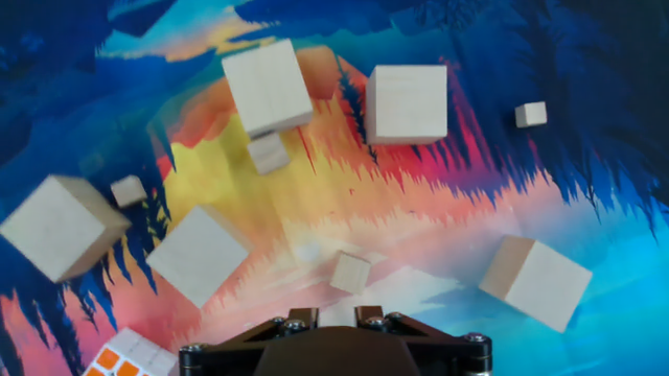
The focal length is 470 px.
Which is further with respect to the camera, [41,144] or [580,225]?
[580,225]

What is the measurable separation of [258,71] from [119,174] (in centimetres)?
16.5

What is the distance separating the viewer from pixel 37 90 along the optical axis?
42.4 cm

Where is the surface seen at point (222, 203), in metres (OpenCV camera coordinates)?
(-0.109, 0.008, 0.440)

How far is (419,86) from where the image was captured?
1.303 feet

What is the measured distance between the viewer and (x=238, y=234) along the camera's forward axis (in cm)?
41.8

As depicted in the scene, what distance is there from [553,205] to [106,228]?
1.334 ft

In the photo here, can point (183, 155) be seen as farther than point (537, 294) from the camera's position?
Yes

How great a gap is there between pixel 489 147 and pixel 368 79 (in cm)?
13.5

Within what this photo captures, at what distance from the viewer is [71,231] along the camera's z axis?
37.2 cm

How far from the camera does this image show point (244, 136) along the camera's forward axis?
0.441m

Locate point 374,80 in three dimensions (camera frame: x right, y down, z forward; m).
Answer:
(0.031, -0.096, 0.400)

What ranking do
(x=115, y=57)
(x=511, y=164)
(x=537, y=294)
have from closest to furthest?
(x=537, y=294) → (x=115, y=57) → (x=511, y=164)

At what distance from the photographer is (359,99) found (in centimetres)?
45.1

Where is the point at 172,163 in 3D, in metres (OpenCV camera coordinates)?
(-0.152, -0.029, 0.436)

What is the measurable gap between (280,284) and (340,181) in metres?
0.113

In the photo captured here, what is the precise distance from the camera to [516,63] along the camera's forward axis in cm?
46.3

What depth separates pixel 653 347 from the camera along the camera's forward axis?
47.6 cm

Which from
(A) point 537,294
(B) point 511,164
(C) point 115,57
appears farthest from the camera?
(B) point 511,164

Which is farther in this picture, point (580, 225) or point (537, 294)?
point (580, 225)

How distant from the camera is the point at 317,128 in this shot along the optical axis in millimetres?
447

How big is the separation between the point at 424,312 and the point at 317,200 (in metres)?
0.151

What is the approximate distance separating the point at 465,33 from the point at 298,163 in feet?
0.672
